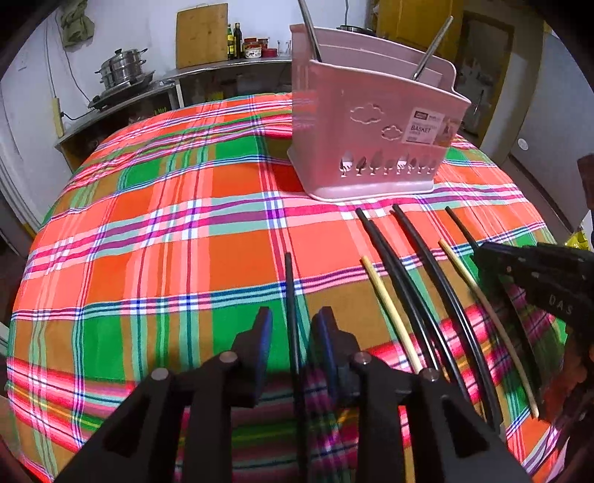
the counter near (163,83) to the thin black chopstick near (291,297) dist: 1176 millimeters
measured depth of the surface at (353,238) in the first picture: 160 millimeters
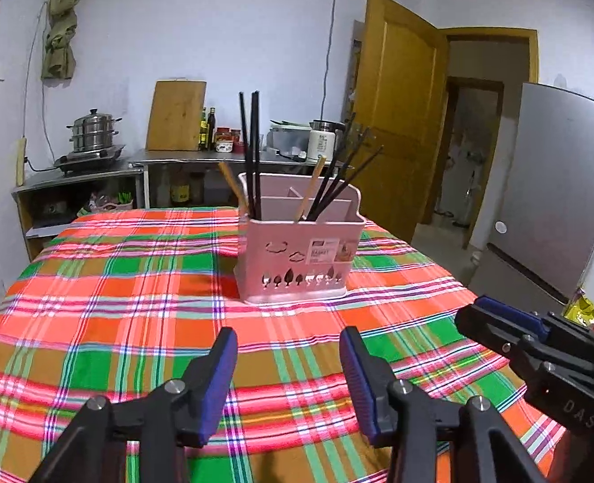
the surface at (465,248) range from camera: 2793 millimeters
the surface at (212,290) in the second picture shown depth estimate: 335 millimeters
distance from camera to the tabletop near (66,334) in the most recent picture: 207 millimeters
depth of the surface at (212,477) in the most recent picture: 133 millimeters
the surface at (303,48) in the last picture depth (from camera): 1532 millimeters
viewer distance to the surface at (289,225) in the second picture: 294 millimeters
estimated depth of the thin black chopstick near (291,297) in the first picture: 133 millimeters
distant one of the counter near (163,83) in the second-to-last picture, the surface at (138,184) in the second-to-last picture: the counter near (163,83) in the second-to-last picture
